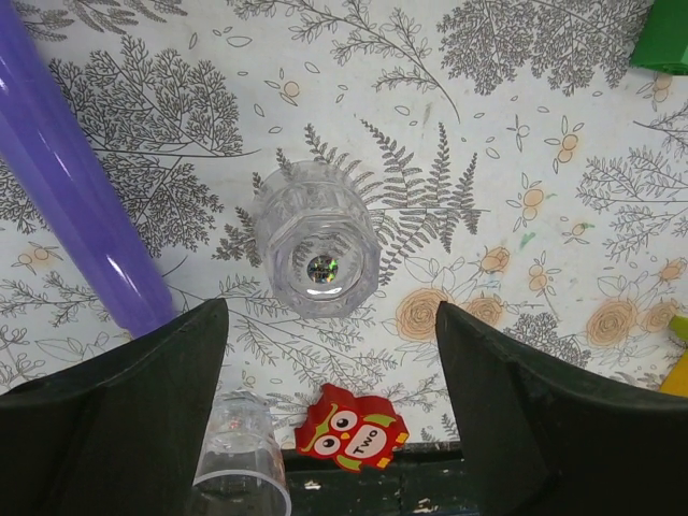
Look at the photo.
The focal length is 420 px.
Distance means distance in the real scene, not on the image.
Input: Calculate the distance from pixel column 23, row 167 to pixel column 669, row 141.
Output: 344 mm
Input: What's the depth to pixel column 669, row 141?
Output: 253 mm
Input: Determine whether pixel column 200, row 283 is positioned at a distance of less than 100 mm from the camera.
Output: no
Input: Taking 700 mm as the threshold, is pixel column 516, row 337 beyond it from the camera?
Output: no
